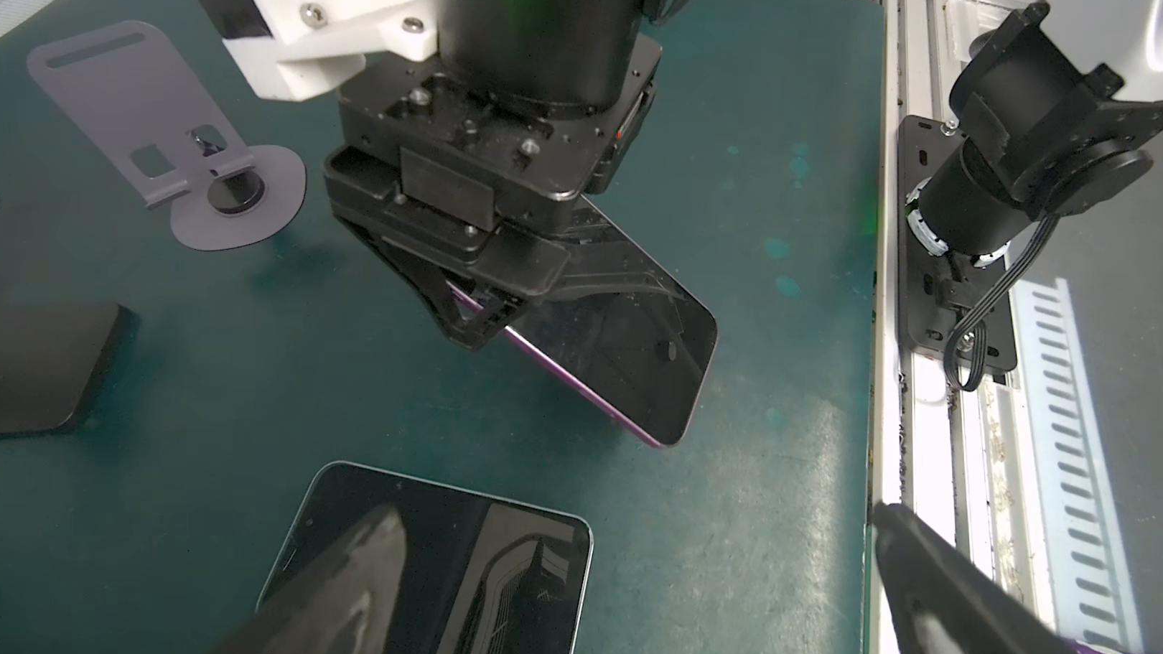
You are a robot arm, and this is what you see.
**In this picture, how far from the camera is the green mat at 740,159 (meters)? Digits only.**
0.378

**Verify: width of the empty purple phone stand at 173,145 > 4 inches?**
No

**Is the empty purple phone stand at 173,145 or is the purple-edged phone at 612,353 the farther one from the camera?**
empty purple phone stand

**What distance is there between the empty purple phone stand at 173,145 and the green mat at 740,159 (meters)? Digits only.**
0.360

